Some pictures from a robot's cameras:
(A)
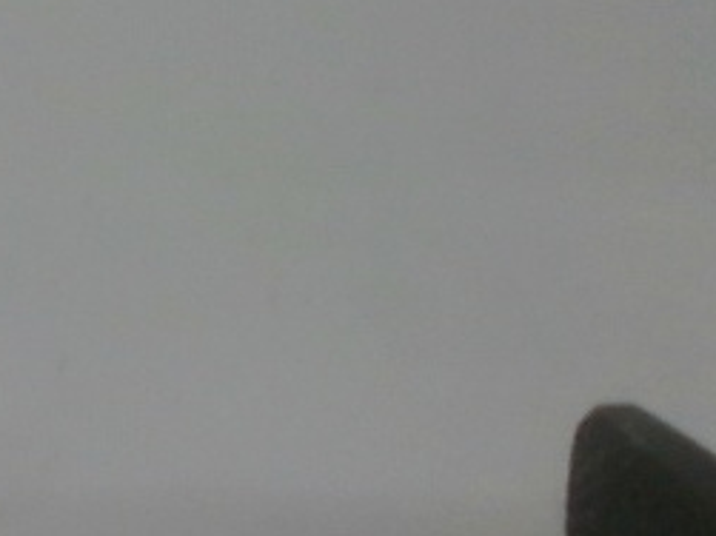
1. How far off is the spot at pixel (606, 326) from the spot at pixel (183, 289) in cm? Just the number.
13.4
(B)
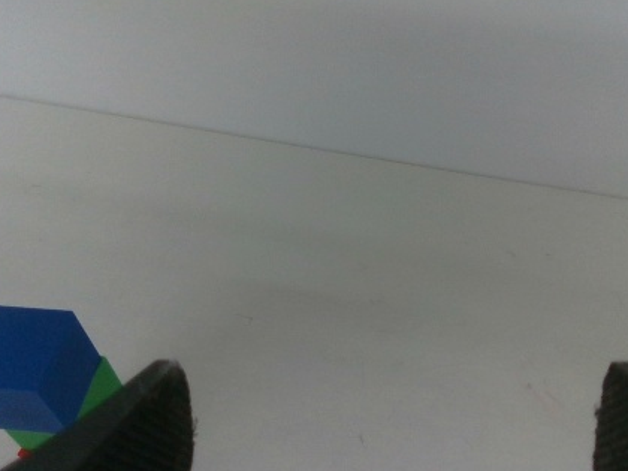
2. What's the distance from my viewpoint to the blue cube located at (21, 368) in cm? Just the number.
38.2
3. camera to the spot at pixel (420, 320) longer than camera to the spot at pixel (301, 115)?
no
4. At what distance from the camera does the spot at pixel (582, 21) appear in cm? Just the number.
51.3
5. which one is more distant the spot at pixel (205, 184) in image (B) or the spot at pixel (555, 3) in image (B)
spot at pixel (205, 184) in image (B)
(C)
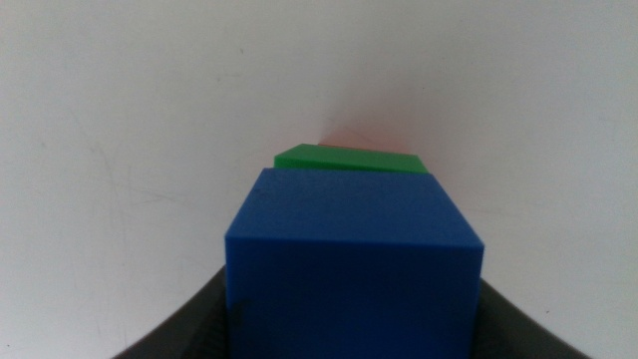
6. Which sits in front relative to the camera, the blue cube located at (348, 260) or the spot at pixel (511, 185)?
blue cube located at (348, 260)
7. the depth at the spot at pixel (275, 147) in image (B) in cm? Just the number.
70.3
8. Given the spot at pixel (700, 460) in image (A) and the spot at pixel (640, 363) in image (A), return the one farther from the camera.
spot at pixel (640, 363) in image (A)
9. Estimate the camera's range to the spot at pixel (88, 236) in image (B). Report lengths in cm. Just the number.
63.8
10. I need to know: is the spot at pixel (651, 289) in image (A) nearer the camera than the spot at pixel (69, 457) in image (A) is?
no
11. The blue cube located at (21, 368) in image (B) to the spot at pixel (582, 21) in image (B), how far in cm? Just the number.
45.7
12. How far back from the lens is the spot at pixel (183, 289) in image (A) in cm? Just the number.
42.0
